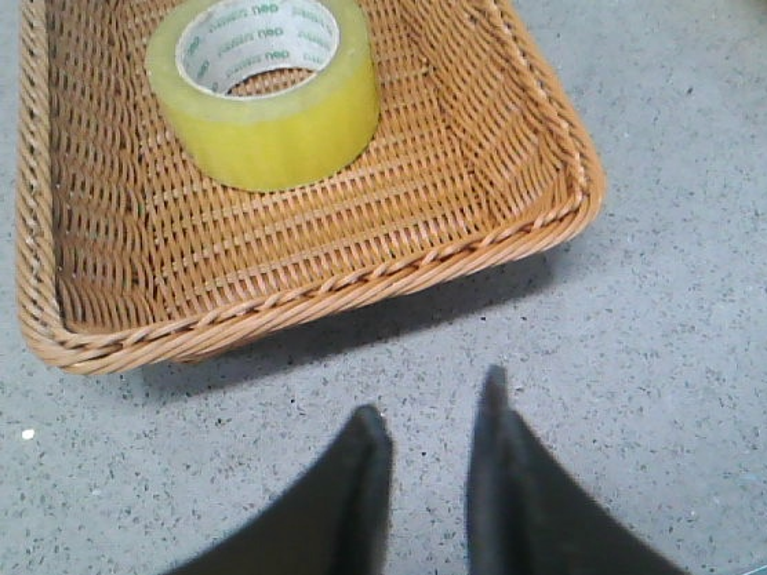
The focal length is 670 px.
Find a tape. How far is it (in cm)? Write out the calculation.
Location: (277, 141)
Edges: (156, 95), (377, 95)
Span in pixels = 377 - 156 = 221 px
Real span ≈ 10.8 cm
Distance from the camera = focal length * real span / span in pixels = 670 * 10.8 / 221 = 32.7 cm
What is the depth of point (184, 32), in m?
0.35
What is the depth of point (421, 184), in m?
0.36
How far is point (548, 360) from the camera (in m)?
0.32
